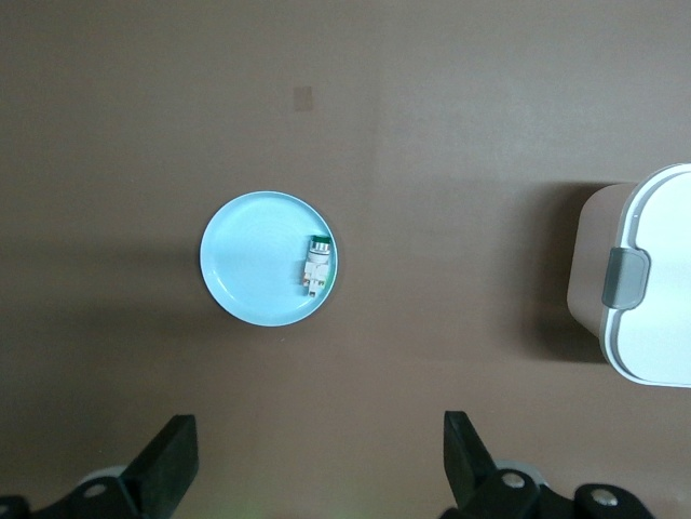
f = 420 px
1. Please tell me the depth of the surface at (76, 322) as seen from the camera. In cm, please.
around 59 cm
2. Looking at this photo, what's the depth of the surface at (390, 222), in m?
around 0.57 m
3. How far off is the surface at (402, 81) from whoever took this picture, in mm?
around 534 mm
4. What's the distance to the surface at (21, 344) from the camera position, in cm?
around 60 cm
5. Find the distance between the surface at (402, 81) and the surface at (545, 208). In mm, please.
around 256 mm
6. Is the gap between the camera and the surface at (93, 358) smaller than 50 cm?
no
